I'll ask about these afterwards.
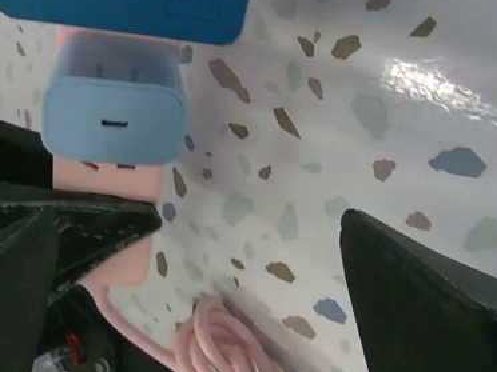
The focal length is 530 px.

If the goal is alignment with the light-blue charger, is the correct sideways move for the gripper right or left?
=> Left.
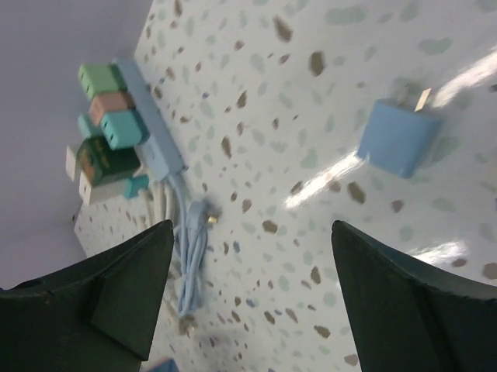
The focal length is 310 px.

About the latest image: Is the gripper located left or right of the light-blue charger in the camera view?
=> Left.
